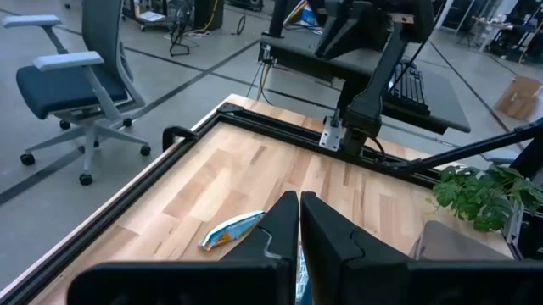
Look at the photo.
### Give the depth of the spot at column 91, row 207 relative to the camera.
1.43m

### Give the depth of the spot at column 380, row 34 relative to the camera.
0.37m

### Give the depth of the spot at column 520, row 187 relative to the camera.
0.54m

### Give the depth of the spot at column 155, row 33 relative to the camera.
3.67m

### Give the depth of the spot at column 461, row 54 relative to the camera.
5.06m

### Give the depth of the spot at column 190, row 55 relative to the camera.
3.30m

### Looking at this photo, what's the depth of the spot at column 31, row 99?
1.31m

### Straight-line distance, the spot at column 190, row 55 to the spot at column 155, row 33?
0.82m

